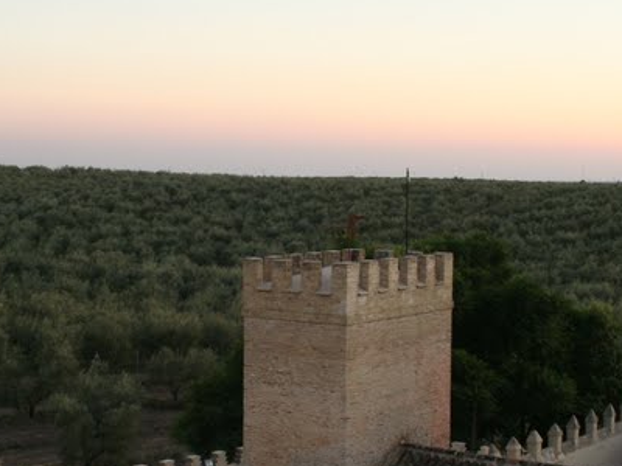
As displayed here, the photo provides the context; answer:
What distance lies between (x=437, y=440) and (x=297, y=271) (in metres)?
4.03

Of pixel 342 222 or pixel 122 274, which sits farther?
pixel 342 222

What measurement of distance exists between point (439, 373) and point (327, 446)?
9.40ft

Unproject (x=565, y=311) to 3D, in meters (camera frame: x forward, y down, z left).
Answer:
(31.91, 2.00, -6.42)

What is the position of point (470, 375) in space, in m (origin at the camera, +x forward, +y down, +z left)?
(28.78, 3.28, -3.64)

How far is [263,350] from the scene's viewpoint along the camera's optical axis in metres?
18.8

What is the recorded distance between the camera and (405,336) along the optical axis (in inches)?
757

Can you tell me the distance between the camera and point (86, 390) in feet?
119

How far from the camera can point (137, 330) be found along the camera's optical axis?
43.7 metres

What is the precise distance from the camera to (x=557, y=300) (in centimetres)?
3174

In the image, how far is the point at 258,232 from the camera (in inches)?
2754

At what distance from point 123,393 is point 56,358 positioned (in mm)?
4053

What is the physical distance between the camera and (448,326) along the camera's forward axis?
798 inches

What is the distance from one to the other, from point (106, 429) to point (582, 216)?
46.3 metres

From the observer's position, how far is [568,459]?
2430cm

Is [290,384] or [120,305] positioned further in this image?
[120,305]

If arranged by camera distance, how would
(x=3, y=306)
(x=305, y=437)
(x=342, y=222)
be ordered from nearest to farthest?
1. (x=305, y=437)
2. (x=3, y=306)
3. (x=342, y=222)

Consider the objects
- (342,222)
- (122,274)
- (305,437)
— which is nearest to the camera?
(305,437)

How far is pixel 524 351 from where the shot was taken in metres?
30.4

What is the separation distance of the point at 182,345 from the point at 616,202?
43.2 m

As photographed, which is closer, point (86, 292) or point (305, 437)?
point (305, 437)

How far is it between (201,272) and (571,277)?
16604 millimetres

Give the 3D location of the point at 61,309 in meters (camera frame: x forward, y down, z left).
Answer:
(46.32, 2.90, 9.40)
